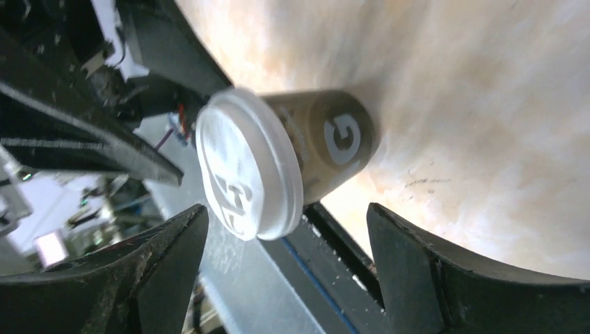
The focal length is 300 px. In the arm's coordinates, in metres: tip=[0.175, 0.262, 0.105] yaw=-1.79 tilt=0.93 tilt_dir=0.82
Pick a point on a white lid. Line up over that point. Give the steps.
White lid: pixel (252, 182)
Where the gripper would land: (289, 209)
Offset right in the image ≈ -0.015 m
Offset up in the image ≈ 0.013 m
Image right, in the arm's axes = (cos(yaw), sin(yaw)) = (cos(-1.79), sin(-1.79)) = (-0.217, -0.976)
Image up, in the arm's axes = (-sin(yaw), cos(yaw)) = (0.976, -0.217)
Move = offset right · image right + offset up · image up = -0.015 · (-0.217, -0.976) + 0.013 · (0.976, -0.217) = (0.016, 0.012) m
Goal = tip + move = (0.175, 0.262) + (0.016, 0.012) = (0.191, 0.274) m
Distance to move = √(0.016² + 0.012²) = 0.02000 m
Lined up to begin with (within 0.02 m)? 0.02000 ≥ 0.02, so no
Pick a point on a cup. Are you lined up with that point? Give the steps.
Cup: pixel (285, 144)
Where the gripper would land: (289, 209)
Offset right in the image ≈ -0.007 m
Offset up in the image ≈ 0.032 m
Image right, in the arm's axes = (cos(yaw), sin(yaw)) = (cos(-1.79), sin(-1.79)) = (-0.217, -0.976)
Image up, in the arm's axes = (-sin(yaw), cos(yaw)) = (0.976, -0.217)
Move = offset right · image right + offset up · image up = -0.007 · (-0.217, -0.976) + 0.032 · (0.976, -0.217) = (0.033, 0.000) m
Goal = tip + move = (0.175, 0.262) + (0.033, 0.000) = (0.208, 0.262) m
Distance to move = √(0.033² + 0.000²) = 0.033 m
Lined up (within 0.02 m)? 0.033 ≥ 0.02, so no
